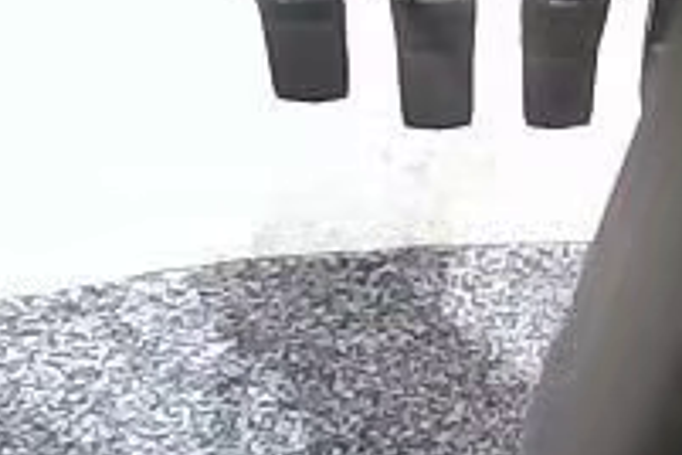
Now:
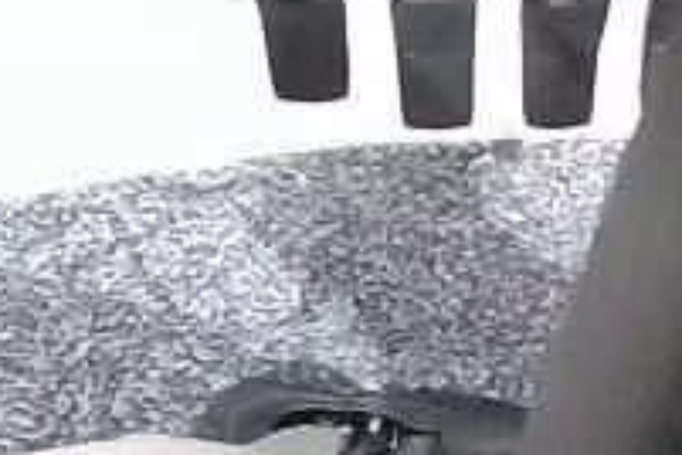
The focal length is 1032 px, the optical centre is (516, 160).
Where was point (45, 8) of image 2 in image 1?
out of view
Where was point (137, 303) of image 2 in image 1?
[13, 434]
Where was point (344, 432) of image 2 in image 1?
out of view
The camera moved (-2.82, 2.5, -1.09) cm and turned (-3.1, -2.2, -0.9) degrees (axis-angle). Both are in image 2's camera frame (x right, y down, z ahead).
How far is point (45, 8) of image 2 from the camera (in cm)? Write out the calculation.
Same point in image 1: out of view, so can't triangulate
Estimated depth: about 49.5 cm
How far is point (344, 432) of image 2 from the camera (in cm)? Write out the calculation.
Same point in image 1: out of view, so can't triangulate
Estimated depth: about 44.1 cm
